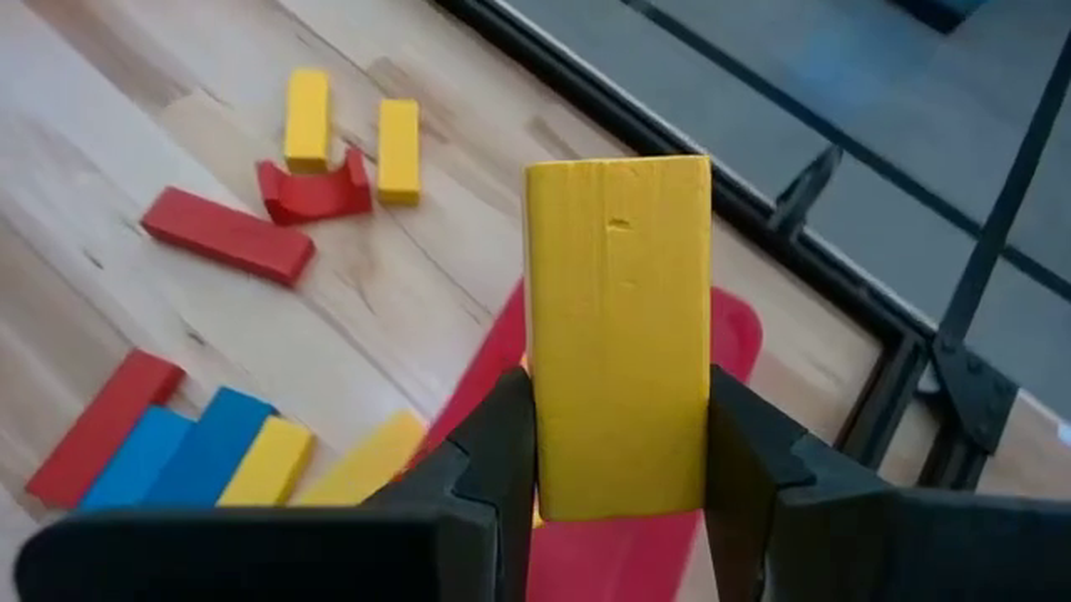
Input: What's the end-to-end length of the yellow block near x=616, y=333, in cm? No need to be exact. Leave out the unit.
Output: 6
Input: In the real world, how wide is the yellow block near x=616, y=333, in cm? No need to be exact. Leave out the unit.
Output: 3
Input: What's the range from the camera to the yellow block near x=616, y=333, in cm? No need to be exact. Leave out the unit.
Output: 9
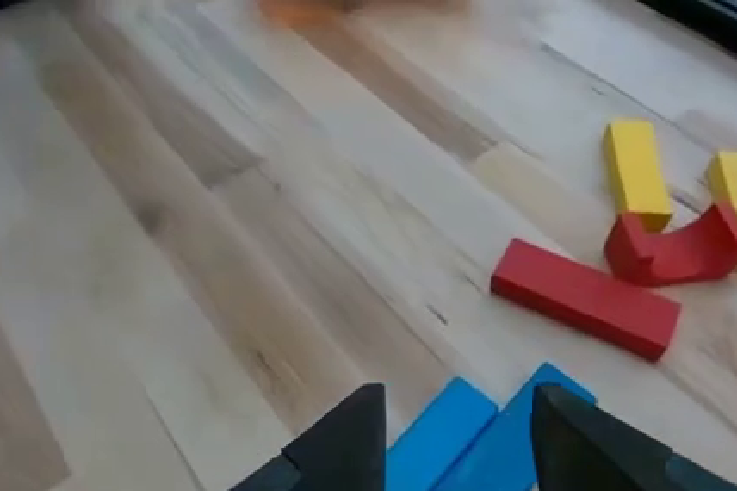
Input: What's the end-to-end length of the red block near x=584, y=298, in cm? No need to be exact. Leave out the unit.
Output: 9
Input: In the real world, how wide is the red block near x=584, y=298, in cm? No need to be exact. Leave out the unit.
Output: 3
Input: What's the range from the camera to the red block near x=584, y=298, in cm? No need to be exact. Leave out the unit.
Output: 28
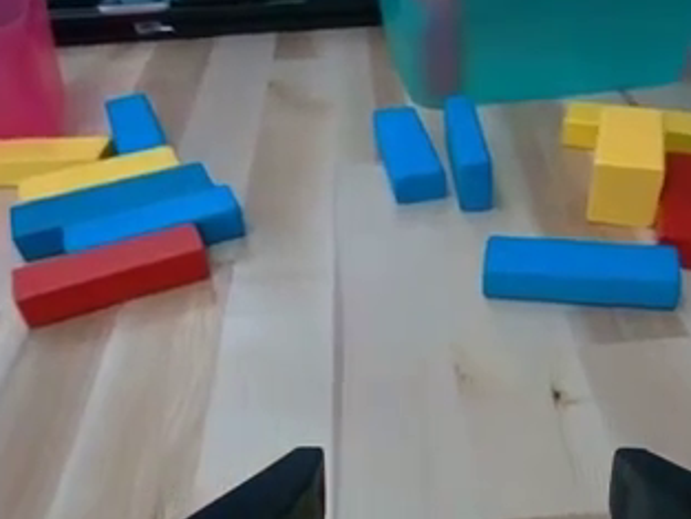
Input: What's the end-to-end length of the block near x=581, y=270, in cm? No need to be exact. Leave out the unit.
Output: 7
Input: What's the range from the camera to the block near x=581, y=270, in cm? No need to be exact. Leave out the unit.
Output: 28
